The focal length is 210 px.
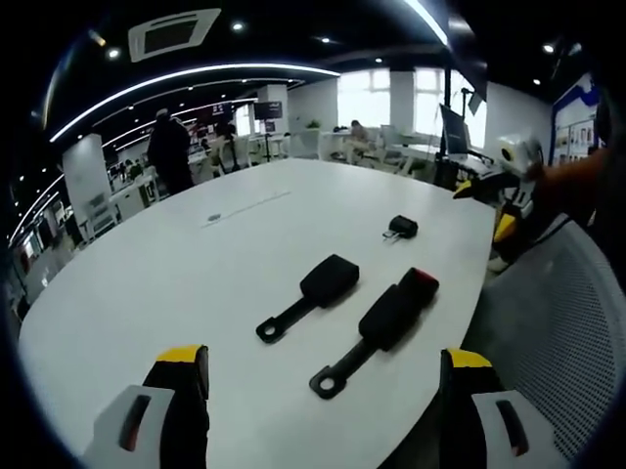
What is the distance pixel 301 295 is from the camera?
27.8 centimetres

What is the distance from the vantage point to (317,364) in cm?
19.7

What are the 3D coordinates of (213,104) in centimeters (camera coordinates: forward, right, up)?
(440.1, -321.3, 426.7)

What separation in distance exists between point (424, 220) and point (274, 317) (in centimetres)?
38.7

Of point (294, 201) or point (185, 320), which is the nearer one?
point (185, 320)

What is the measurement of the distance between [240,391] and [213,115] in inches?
263.26

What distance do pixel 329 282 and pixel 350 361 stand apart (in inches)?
4.07

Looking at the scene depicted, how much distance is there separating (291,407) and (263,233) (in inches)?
13.05

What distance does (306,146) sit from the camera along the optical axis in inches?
134.68

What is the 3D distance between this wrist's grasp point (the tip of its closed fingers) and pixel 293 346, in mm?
119

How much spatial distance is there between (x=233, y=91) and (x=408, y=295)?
676.2 cm

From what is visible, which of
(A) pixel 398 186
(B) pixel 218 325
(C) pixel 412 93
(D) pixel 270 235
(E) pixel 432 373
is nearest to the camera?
(E) pixel 432 373

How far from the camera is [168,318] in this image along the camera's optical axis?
0.237 metres

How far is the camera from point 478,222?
0.441 m

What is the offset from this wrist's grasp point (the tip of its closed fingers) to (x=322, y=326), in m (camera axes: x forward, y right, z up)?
(0.121, -0.004, -0.036)

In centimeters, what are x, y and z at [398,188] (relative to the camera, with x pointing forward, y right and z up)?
(62.1, 24.6, 19.5)

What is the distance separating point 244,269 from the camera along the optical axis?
32.5cm

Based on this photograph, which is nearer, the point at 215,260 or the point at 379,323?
the point at 379,323

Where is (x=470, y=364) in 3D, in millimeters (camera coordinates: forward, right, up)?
(69, 72, -56)

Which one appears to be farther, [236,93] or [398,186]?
[236,93]

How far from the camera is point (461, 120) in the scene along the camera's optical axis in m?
0.916

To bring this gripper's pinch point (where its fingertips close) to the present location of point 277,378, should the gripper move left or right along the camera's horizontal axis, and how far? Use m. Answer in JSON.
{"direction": "left", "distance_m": 0.051}

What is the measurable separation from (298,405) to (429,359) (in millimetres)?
150

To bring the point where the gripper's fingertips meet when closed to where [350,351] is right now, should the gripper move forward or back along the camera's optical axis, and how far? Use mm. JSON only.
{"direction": "forward", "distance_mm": 91}

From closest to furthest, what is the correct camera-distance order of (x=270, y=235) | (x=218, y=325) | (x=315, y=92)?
(x=218, y=325) → (x=270, y=235) → (x=315, y=92)

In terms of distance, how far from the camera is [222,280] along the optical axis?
30.4 centimetres

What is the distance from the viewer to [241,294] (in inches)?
11.05
